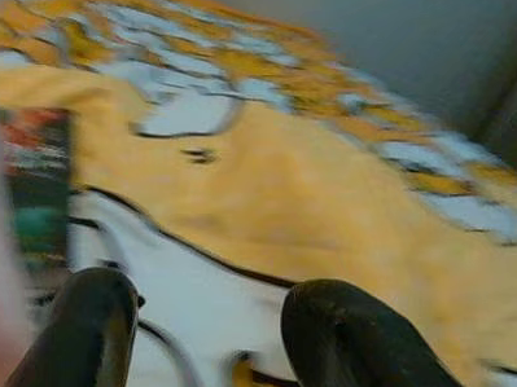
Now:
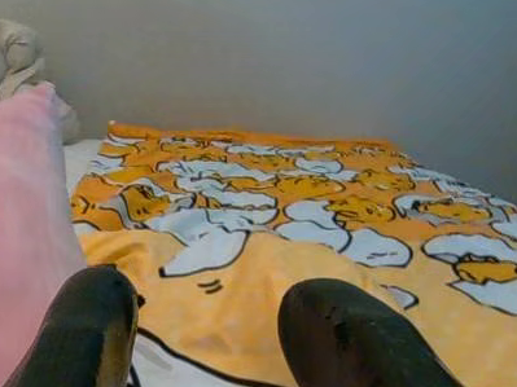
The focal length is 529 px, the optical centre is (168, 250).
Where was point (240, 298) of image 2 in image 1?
[242, 175]
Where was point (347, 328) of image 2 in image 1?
on the gripper
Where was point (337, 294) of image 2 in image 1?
on the gripper
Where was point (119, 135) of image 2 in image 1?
out of view
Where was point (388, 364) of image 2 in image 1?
on the gripper
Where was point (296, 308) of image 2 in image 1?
on the gripper
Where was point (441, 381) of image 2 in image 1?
on the gripper
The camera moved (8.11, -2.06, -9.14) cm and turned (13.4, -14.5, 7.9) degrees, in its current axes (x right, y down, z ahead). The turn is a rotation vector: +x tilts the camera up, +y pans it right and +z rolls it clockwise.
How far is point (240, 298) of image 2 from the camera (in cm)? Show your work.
Same point in image 1: (242, 175)
Lens distortion: small
With the camera's turn undone = (242, 175) rotated by (-13.4, 14.5, -7.9) degrees = (382, 279)
Disparity in x = 382 - 240 = 142 px
Pixels from centre = 382 - 168 = 214 px
Depth = (focal length * move right - pixels from centre * move ahead) / disparity = (529 * 8.11 - 214 * (-9.14)) / 142 = (4290.19 - (-1955.96)) / 142 = 6246.15 / 142 = 44.0 cm
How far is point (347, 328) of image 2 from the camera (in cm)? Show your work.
Same point in image 1: it moves with the camera, so can't triangulate
Depth by eye: about 7.8 cm
